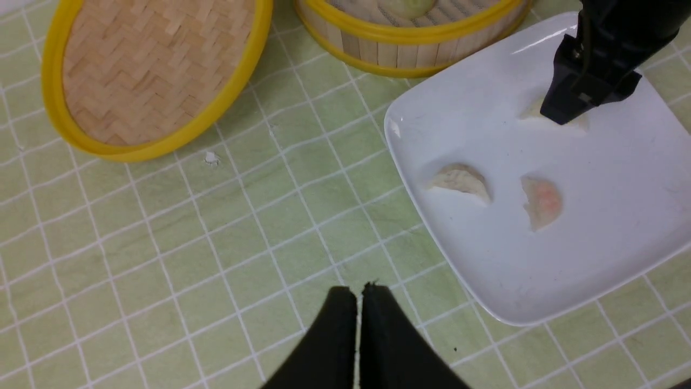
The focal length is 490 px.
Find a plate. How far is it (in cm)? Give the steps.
Location: (594, 260)
Edges: (487, 48), (615, 288)
Span in the image = sqrt((615 - 487)^2 + (288 - 48)^2) = 272 px
Physical span ≈ 23.9 cm
Distance = focal length * physical span / span in the image = 490 * 23.9 / 272 = 43.1 cm
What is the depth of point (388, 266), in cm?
43.5
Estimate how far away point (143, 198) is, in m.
0.47
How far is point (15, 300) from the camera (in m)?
0.45
